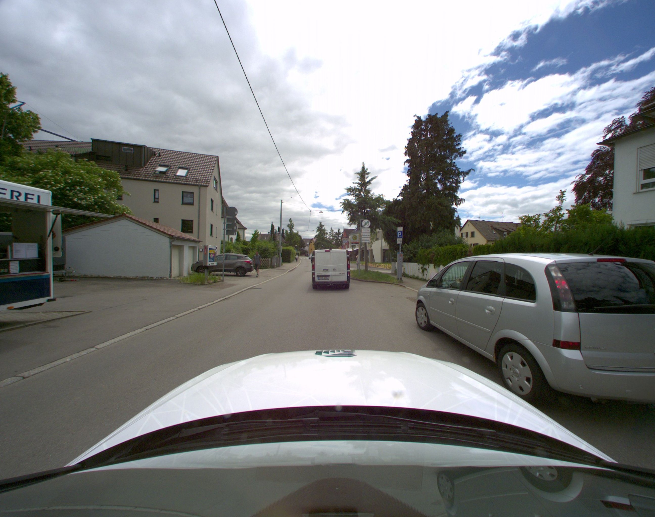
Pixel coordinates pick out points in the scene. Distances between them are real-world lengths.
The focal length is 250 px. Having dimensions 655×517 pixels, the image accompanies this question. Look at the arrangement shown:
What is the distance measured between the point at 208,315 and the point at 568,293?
7.15m

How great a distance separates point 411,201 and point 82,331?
19663 mm

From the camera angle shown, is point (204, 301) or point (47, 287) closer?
point (47, 287)

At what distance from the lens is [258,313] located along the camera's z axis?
6.87 metres

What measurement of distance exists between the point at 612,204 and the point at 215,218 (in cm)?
3260

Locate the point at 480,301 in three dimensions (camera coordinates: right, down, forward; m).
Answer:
(1.97, 0.58, 3.25)

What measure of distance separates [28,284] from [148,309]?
2336 mm

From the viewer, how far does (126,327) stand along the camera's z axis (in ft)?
17.4

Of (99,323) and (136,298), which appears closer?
(99,323)

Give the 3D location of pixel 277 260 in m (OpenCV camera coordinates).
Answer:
(-6.99, 0.46, 31.61)

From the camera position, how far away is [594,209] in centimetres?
800

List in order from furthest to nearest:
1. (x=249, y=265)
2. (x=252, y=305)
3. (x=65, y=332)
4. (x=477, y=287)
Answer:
(x=249, y=265), (x=252, y=305), (x=65, y=332), (x=477, y=287)

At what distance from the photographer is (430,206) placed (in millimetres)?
19787

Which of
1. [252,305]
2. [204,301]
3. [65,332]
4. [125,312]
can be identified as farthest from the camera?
[204,301]

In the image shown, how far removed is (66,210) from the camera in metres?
4.41

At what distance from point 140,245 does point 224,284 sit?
5.27 meters

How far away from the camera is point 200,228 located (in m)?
24.6

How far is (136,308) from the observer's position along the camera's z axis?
6811 mm

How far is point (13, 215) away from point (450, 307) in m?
9.03

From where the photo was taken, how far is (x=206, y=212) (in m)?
24.9

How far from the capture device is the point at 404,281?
14.7 meters

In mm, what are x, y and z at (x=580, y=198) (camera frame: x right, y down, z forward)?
(27075, -6356, 26698)

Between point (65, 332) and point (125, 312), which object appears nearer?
point (65, 332)
